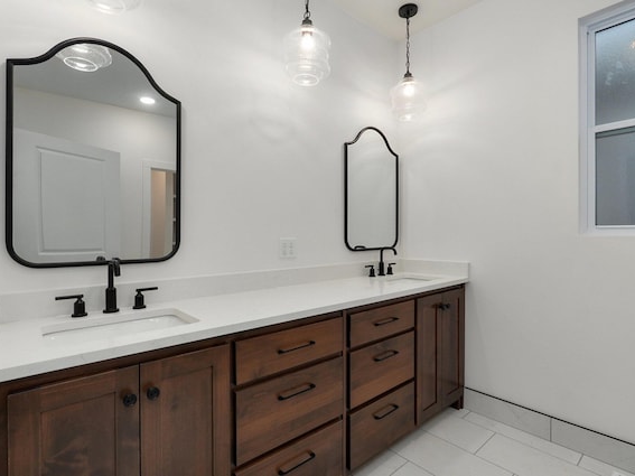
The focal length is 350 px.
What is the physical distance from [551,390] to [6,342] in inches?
102

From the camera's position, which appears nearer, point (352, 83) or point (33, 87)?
point (33, 87)

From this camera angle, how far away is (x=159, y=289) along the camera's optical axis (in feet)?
5.24

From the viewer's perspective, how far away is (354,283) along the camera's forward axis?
7.13 feet

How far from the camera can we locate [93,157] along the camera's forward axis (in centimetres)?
144

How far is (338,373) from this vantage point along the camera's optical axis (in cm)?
157

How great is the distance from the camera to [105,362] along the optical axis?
0.98 metres

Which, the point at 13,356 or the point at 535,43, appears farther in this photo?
the point at 535,43

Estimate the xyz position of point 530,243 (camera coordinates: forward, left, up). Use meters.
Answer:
(2.15, -1.31, -0.04)

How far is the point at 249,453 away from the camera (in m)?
1.26

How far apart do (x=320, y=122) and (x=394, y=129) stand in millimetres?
814

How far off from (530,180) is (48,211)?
2.51 metres

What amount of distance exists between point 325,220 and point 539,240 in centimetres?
132

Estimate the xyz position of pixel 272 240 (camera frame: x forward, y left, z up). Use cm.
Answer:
(205, 27, -1)

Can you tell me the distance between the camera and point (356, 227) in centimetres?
252

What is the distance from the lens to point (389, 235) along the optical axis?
8.97ft

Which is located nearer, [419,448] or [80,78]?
[80,78]

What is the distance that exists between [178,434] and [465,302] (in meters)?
2.00

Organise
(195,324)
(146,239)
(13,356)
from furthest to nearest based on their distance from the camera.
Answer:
1. (146,239)
2. (195,324)
3. (13,356)

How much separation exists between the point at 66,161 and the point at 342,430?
1636 millimetres

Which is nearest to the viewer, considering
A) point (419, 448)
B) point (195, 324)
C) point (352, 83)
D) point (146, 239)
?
point (195, 324)

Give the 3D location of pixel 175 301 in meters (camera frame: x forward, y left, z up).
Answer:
(1.63, 0.67, -0.30)

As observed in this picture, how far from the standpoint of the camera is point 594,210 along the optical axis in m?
1.99
